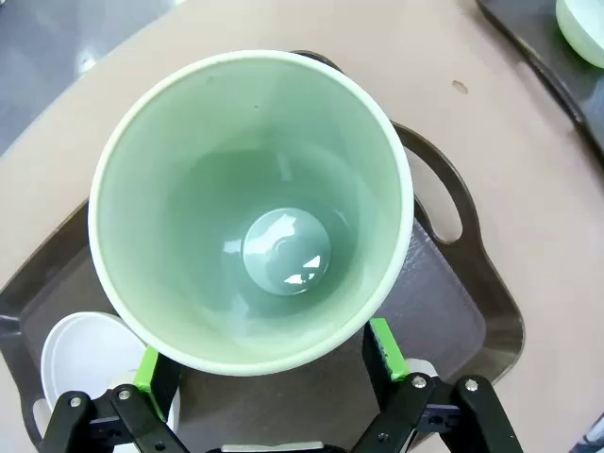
Point (443, 78): less than 60 cm from camera?
Yes.

Tell me the distance from the viewpoint to point (434, 300). Tell me briefly.
The distance from the camera to point (434, 300) is 23.1 cm.

Between point (212, 321) and point (10, 323), which is nearer the lens? Tell me briefly.
From the camera's viewpoint, the closer of point (10, 323) and point (212, 321) is point (212, 321).

